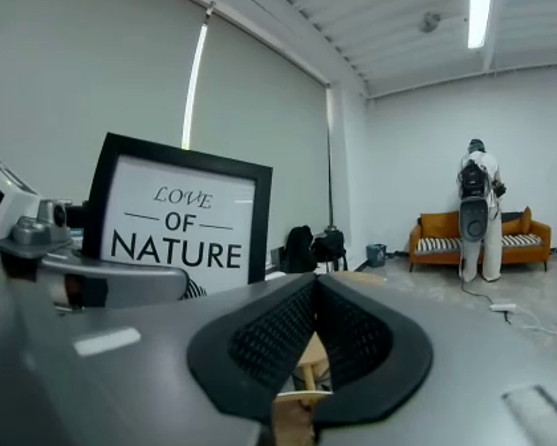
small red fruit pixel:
Not in frame.
camera proximity the person vs the spot at <248, 232>:
The spot at <248, 232>.
